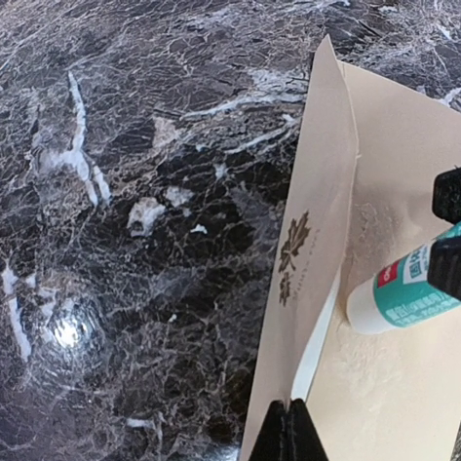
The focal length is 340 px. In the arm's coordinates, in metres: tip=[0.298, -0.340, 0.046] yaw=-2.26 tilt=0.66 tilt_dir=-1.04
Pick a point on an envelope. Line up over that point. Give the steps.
Envelope: pixel (384, 395)
Spot straight below the gripper: (270, 392)
Offset right in the picture: about 0.051 m
Offset up in the picture: about -0.010 m
Picture right, in the arm's axes = (cos(yaw), sin(yaw)) = (cos(-2.26), sin(-2.26)) = (-0.636, -0.772)
Picture up, in the arm's axes = (-sin(yaw), cos(yaw)) = (0.772, -0.636)
Move = offset right * picture right + offset up * picture up = 0.051 * (-0.636, -0.772) + (-0.010) * (0.772, -0.636) = (-0.040, -0.033) m
Goal = tip + move = (0.298, -0.340) + (-0.040, -0.033) = (0.258, -0.373) m
Length of the move = sqrt((-0.040)^2 + (-0.033)^2) = 0.052 m
Lined up to begin with (within 0.02 m)? 0.052 >= 0.02, so no
